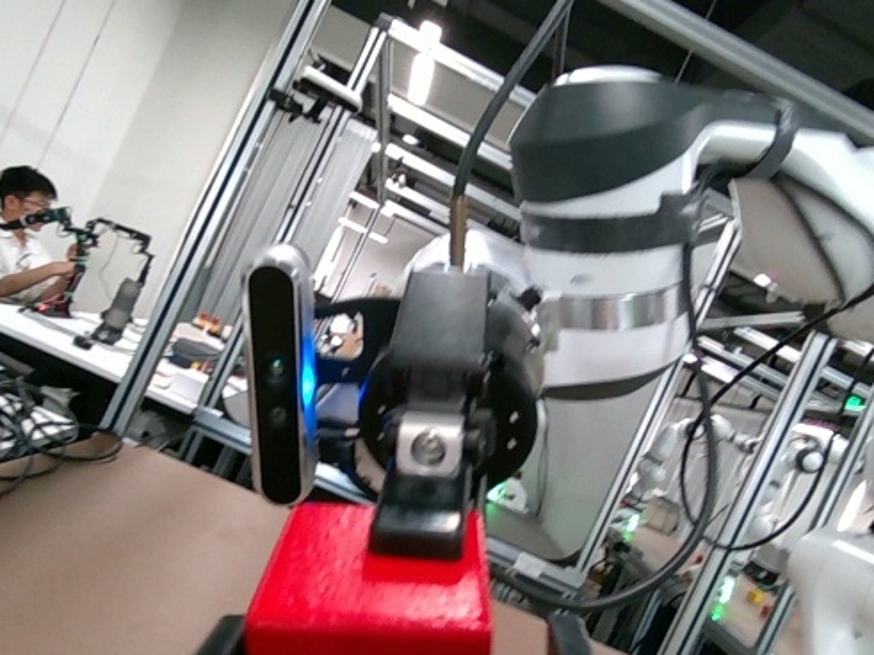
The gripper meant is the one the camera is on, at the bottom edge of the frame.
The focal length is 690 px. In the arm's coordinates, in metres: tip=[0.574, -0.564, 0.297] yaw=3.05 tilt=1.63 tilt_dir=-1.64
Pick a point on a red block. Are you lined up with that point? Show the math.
Red block: pixel (365, 643)
Going straight down, the gripper lands at: (401, 644)
Offset right in the image ≈ -0.009 m
Offset up in the image ≈ -0.023 m
Image right, in the arm's axes = (cos(yaw), sin(yaw)) = (cos(3.05), sin(3.05)) = (-0.996, 0.091)
Image up, in the arm's axes = (-sin(yaw), cos(yaw)) = (-0.091, -0.996)
Move = offset right × image right + offset up × image up = -0.009 × (-0.996, 0.091) + (-0.023) × (-0.091, -0.996) = (0.011, 0.022) m
New position = tip + move = (0.574, -0.564) + (0.011, 0.022) = (0.585, -0.542) m
Length of the move = √(0.011² + 0.022²) = 0.025 m
Lined up (within 0.02 m)? 0.025 ≥ 0.02, so no
